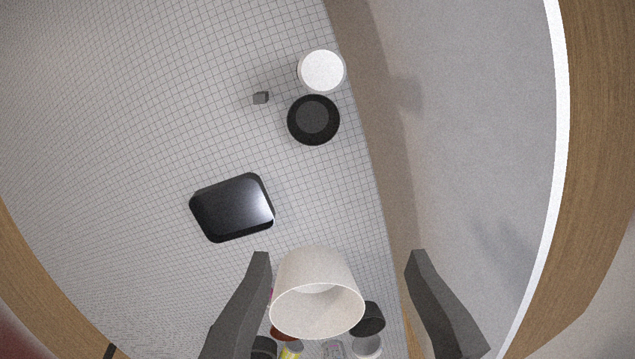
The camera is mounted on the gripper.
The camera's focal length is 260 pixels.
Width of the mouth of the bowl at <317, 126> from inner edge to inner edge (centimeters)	7.8 centimetres
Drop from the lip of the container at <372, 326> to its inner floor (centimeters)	5.5 centimetres
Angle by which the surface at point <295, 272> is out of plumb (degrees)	7°
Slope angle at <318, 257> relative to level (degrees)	82°
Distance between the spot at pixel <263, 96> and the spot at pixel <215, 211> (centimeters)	24.1 centimetres
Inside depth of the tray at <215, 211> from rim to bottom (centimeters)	2.5 centimetres
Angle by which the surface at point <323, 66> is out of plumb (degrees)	90°
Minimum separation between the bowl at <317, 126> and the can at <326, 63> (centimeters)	0.7 centimetres
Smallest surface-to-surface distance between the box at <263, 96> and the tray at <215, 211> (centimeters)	12.2 centimetres
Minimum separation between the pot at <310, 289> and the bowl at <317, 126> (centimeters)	20.3 centimetres
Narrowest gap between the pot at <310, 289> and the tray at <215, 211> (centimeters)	7.5 centimetres
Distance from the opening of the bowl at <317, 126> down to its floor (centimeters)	2.7 centimetres
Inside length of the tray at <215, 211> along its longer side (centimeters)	13.6 centimetres
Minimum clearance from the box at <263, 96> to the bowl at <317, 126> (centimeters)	3.4 centimetres
